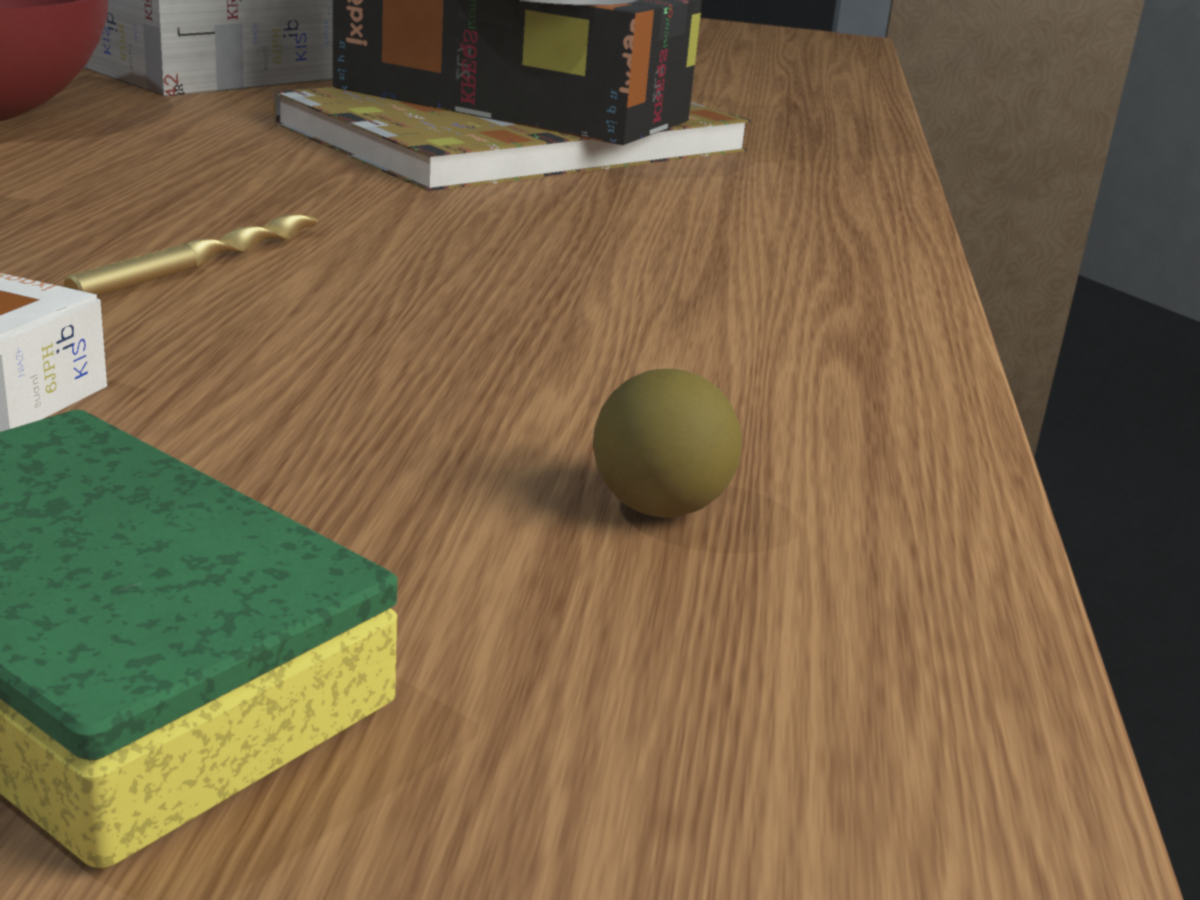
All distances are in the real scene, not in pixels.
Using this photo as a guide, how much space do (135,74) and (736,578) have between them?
48.4 cm

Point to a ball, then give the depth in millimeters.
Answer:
(667, 442), 282 millimeters

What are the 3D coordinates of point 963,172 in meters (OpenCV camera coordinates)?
(0.400, -0.305, 1.512)

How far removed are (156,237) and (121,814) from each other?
296mm

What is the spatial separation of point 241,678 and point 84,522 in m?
0.05

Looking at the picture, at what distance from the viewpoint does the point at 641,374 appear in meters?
0.29

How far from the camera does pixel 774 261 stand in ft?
1.57

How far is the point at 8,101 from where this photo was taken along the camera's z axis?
0.55 meters

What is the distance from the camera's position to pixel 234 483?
0.980ft

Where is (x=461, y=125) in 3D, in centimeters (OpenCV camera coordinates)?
(-5.7, -13.4, 56.7)

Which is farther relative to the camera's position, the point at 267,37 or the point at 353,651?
the point at 267,37

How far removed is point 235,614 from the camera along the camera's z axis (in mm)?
207

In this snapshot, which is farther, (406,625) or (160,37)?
(160,37)

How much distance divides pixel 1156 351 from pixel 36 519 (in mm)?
3231

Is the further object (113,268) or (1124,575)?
(1124,575)

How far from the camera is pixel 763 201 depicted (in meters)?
0.55

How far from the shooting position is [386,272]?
1.426 ft

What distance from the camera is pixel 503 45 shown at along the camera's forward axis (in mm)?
566
